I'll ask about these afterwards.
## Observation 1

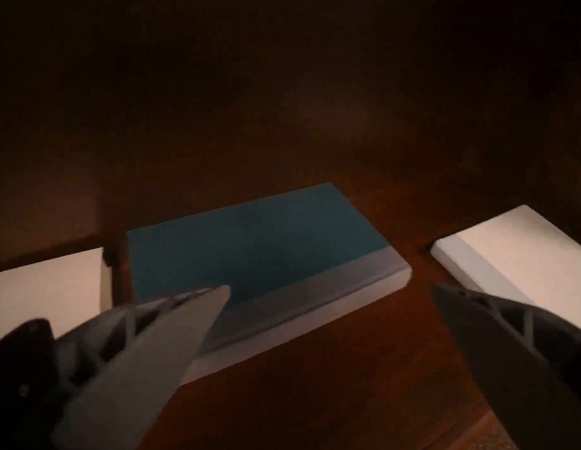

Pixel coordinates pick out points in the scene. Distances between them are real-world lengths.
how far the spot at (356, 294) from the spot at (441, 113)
11.8 inches
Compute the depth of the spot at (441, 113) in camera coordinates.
15.9 inches
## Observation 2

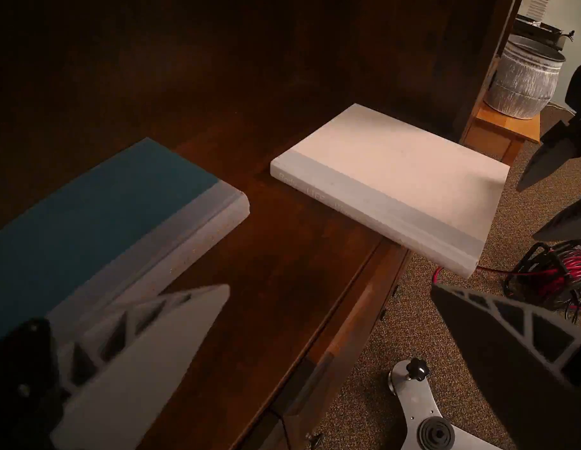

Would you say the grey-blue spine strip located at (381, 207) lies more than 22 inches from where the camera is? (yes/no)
No
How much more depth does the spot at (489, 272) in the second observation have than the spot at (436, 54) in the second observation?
30.3 inches
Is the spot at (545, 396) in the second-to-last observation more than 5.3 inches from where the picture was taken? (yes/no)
No
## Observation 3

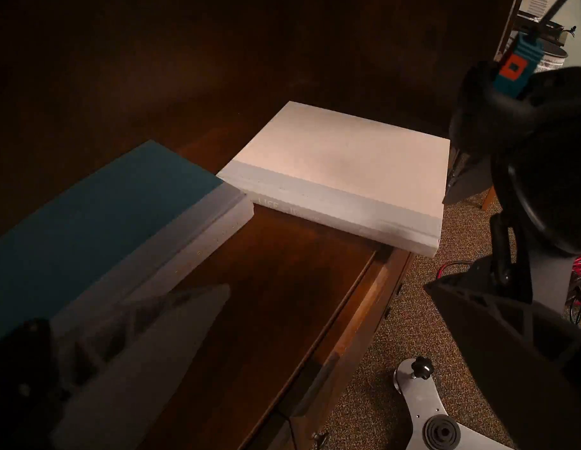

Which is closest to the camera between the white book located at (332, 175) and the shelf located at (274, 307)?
The shelf
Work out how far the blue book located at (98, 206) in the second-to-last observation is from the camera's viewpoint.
11.4 inches
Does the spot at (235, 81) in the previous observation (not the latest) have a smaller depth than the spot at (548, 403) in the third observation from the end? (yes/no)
No
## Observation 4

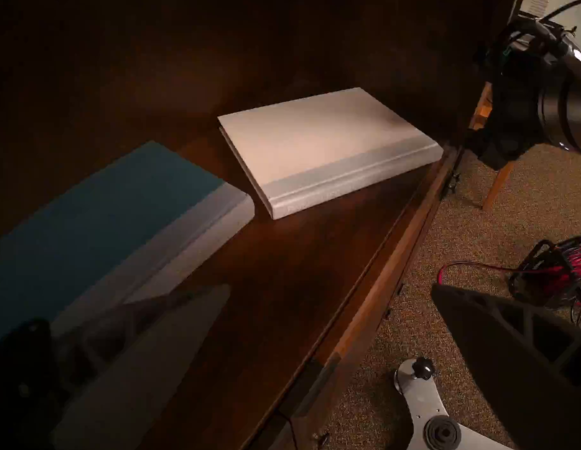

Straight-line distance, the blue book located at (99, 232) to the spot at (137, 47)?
7.3 inches
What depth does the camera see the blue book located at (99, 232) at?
10.8 inches
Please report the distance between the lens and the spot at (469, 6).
12.2 inches
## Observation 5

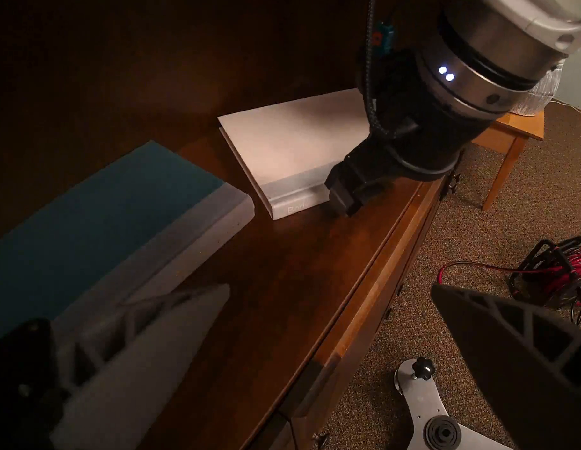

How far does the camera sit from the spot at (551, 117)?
77.6 inches
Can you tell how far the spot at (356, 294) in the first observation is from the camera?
10.9 inches
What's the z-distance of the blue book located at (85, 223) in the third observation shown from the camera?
11.0 inches
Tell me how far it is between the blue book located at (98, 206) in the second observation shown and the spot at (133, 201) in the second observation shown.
1.3 inches
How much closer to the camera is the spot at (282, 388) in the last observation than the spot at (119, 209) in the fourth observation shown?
2.9 inches
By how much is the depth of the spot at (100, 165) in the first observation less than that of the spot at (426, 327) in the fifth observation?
29.3 inches
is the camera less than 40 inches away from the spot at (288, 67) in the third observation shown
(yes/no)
Yes
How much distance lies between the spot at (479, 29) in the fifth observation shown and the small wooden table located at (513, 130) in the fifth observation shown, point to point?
47.8 inches
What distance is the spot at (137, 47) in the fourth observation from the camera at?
11.5 inches
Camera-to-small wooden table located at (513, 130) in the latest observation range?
40.7 inches
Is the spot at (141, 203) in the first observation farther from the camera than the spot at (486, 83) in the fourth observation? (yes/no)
No
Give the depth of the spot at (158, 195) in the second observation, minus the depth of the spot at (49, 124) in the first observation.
3.0 inches
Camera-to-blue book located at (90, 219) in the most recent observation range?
11.2 inches
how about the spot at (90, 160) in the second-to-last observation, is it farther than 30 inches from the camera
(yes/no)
No
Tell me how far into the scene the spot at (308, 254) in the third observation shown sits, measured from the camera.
11.5 inches
